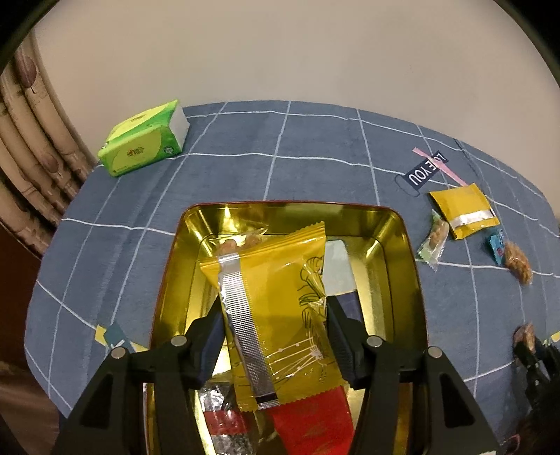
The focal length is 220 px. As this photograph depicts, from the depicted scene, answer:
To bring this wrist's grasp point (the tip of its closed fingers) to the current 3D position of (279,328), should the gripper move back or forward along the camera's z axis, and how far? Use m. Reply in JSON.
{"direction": "back", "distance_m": 0.033}

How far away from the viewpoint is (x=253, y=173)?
246 mm

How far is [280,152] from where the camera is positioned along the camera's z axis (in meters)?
0.263

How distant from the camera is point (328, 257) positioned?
16.9 centimetres

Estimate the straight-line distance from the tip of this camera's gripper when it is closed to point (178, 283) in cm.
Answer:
7.7

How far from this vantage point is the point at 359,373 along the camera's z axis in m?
0.061

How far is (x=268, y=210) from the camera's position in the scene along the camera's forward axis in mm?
167

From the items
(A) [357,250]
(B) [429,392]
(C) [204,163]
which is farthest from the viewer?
(C) [204,163]

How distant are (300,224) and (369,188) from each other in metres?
0.110

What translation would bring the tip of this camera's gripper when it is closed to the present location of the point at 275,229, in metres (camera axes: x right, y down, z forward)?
(0.000, -0.045, 0.056)

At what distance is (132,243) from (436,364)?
0.897 ft

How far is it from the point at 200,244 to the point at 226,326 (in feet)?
0.340

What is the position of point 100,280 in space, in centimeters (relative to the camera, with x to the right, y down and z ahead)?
(-20.3, 4.5, 18.5)

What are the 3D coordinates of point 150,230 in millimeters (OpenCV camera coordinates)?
(-141, -13, 212)

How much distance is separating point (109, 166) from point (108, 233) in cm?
12.1

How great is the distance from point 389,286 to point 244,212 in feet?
0.457

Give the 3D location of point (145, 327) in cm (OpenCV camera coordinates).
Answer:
(-12.0, 7.8, 16.1)

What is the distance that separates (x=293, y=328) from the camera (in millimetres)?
98

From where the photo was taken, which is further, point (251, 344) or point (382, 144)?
point (382, 144)

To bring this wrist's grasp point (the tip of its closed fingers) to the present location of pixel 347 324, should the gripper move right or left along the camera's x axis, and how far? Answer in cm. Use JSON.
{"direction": "right", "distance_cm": 3.1}

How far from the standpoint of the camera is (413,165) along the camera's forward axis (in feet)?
0.813

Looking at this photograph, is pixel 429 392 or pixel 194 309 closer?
pixel 429 392

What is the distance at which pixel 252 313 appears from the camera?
9.8 cm

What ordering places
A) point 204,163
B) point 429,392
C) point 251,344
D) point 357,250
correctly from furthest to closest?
point 204,163 > point 357,250 > point 251,344 > point 429,392

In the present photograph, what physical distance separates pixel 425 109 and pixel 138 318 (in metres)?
0.541

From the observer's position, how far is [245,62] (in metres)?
0.285

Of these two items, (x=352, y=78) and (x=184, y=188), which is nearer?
(x=184, y=188)
